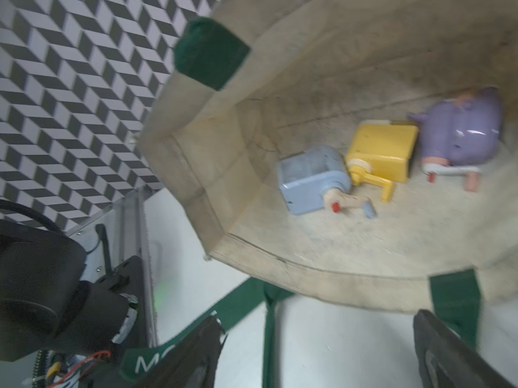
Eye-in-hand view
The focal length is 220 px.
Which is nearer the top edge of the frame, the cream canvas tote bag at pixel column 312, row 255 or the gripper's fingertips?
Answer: The cream canvas tote bag at pixel column 312, row 255
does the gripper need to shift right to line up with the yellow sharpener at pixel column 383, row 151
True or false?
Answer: True
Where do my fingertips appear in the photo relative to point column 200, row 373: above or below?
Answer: Above
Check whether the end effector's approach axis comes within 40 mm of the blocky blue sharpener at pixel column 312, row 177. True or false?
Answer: True
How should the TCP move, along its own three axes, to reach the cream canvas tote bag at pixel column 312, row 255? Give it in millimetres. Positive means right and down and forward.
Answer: (18, 75, 127)
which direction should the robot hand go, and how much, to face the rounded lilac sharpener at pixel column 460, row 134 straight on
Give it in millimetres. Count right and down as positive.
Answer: (165, -42)
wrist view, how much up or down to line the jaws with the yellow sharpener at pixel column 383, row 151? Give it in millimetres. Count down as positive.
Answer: -21
